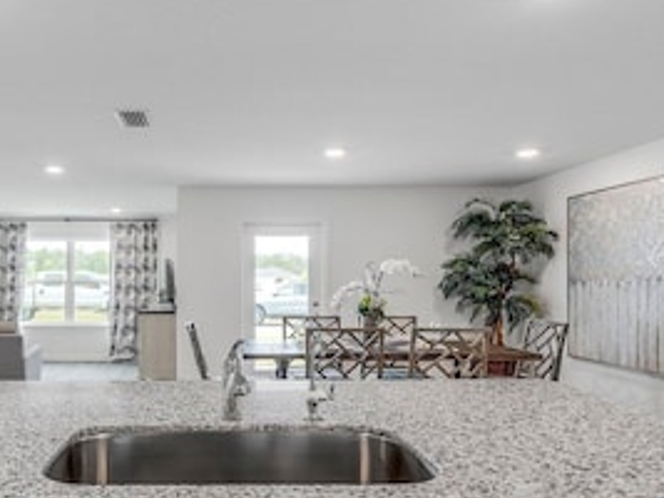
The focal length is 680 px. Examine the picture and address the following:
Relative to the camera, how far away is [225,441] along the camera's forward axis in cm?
172

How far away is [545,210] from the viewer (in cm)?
675

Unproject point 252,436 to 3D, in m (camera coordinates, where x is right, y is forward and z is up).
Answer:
(-0.21, 1.73, -0.49)

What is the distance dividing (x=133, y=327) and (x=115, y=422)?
8310 millimetres

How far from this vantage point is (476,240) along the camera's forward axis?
7.16 meters

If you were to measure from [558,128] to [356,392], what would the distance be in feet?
10.1

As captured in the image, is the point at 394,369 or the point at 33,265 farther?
the point at 33,265

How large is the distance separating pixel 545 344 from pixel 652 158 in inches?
64.5

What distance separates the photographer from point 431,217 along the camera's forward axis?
23.9ft

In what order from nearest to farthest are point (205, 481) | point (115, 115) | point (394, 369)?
point (205, 481) < point (115, 115) < point (394, 369)

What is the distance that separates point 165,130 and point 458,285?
3.60 metres

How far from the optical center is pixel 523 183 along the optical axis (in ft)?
23.5

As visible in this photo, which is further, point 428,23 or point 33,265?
point 33,265

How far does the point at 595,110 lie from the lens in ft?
14.1

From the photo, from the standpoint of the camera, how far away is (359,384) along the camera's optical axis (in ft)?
7.90

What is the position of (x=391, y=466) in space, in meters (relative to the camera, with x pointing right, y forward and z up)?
(0.14, 1.71, -0.55)

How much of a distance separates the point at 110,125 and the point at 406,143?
209cm

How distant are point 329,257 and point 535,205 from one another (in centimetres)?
201

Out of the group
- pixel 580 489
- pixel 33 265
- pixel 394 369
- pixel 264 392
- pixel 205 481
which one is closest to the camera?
pixel 580 489

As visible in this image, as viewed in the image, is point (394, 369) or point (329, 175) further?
point (329, 175)

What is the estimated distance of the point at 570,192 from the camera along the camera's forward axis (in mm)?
6315

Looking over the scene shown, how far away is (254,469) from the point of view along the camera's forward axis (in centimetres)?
173

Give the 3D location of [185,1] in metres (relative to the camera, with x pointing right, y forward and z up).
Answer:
(-0.53, 2.41, 0.88)
